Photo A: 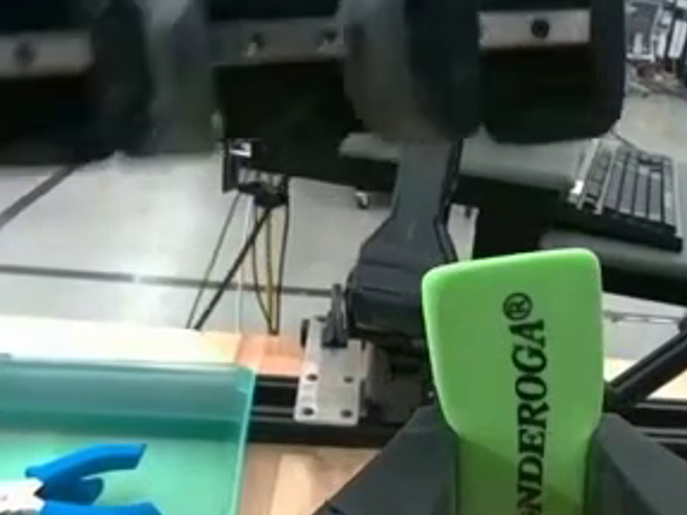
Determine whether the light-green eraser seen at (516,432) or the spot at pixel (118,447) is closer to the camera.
the light-green eraser seen at (516,432)
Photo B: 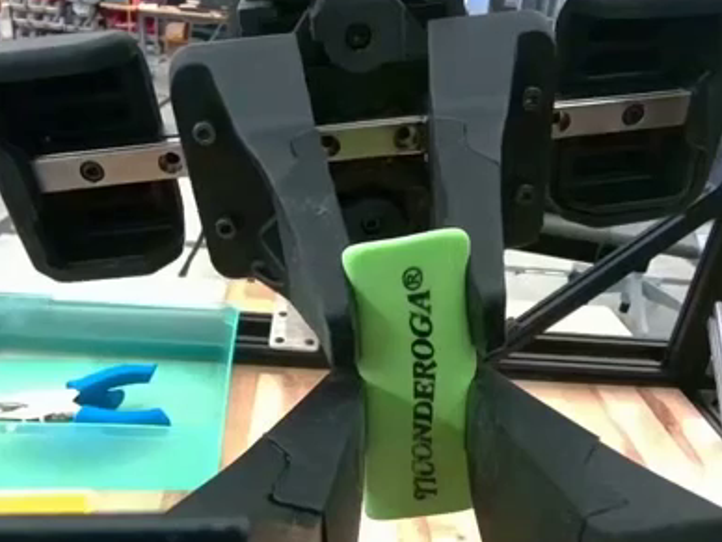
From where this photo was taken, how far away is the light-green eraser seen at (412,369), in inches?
~4.0 inches
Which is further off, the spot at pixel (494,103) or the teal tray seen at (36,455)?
the teal tray seen at (36,455)
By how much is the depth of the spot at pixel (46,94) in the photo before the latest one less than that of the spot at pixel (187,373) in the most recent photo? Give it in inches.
16.1 inches
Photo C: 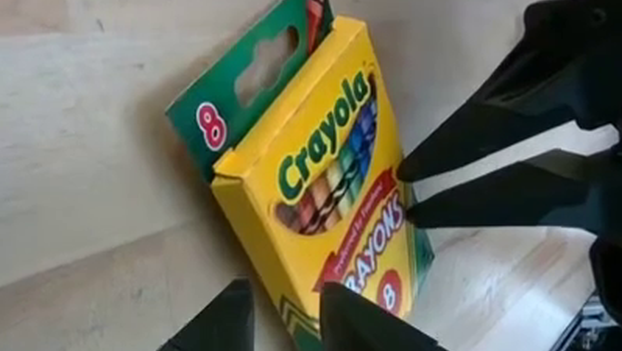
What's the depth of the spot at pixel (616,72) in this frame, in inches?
~6.5 inches
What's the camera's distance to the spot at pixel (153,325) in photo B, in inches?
~24.3 inches
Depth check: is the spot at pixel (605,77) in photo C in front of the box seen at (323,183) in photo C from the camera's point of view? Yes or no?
no
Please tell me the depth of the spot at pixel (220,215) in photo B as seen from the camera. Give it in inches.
~5.9 inches
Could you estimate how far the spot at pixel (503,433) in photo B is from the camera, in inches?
~3.1 inches
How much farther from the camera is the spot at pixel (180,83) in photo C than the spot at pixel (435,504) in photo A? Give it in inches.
1.5 inches
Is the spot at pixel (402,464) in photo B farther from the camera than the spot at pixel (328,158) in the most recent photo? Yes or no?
no
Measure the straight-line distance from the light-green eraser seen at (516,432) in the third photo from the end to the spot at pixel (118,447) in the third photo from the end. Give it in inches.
~20.9 inches
